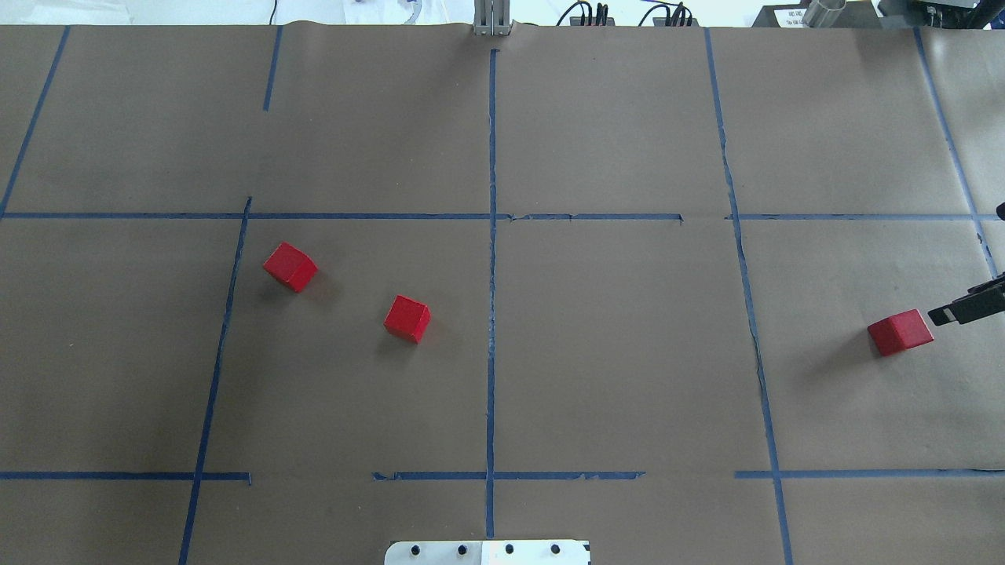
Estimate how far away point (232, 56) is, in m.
1.01
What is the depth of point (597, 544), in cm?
72.7
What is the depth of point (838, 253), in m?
0.88
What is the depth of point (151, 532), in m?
0.72
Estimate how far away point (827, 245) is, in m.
0.89
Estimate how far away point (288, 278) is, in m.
0.81
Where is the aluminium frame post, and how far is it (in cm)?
(491, 18), 99.4 cm
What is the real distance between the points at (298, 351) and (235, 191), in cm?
30.1
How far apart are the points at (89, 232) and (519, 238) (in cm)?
69.2
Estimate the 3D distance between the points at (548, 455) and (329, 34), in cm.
84.7
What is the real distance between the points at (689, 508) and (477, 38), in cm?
86.5
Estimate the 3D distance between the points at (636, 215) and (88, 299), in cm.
86.5
